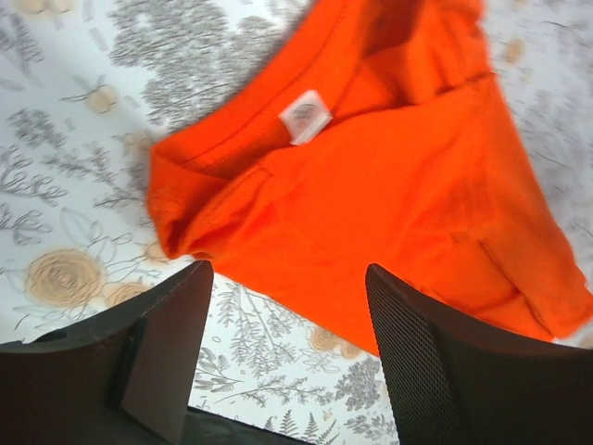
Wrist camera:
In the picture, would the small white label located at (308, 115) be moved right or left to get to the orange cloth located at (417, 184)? Right
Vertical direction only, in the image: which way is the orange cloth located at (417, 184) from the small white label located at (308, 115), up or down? Down
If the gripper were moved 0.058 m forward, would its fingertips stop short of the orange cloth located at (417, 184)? Yes
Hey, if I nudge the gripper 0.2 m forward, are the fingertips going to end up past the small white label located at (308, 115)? Yes
